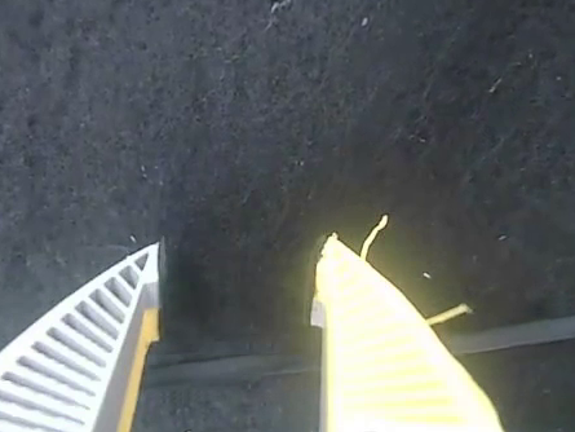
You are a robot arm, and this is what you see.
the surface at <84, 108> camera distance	12 cm.
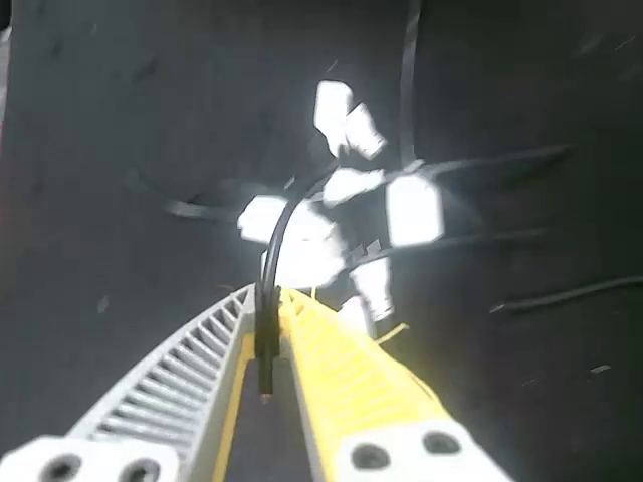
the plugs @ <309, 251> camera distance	37 cm.
